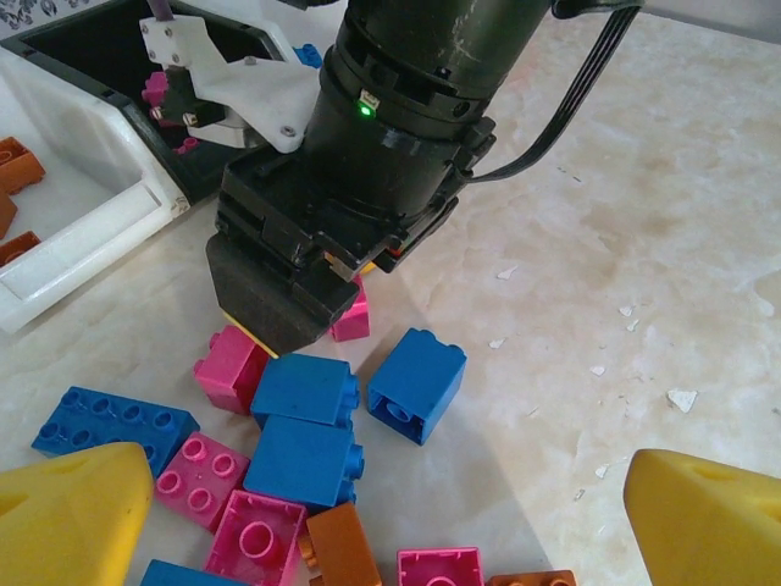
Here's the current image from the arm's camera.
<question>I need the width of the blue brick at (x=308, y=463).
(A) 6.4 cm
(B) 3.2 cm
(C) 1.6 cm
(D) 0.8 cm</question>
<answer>B</answer>
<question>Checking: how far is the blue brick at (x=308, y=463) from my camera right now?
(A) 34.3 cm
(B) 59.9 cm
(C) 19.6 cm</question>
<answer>C</answer>
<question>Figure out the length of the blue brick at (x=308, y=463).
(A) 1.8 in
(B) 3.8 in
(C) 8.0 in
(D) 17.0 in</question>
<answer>A</answer>
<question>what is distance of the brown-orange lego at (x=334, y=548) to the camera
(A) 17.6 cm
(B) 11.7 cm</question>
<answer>A</answer>
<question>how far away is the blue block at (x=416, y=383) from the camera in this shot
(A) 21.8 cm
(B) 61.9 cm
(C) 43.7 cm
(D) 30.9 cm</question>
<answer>A</answer>
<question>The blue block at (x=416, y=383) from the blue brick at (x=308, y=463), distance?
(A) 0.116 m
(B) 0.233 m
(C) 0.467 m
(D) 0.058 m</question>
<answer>D</answer>
